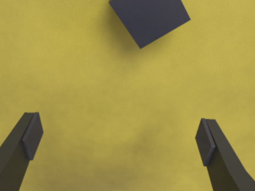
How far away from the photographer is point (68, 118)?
198mm

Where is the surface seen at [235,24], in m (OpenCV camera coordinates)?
(0.067, -0.044, 0.149)

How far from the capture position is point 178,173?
248 mm

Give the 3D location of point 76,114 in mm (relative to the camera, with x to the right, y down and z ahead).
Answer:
(-42, 16, 195)

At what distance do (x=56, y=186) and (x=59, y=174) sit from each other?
2.5 cm

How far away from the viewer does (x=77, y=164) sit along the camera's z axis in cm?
23.8

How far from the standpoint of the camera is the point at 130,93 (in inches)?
7.17

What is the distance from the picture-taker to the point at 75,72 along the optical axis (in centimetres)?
17.0

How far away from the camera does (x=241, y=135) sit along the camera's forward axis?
0.212 m

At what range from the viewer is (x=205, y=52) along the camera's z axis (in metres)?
0.160

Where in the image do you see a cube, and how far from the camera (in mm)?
(148, 4), 112 mm

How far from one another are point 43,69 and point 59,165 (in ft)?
0.375

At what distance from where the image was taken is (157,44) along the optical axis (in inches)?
6.17
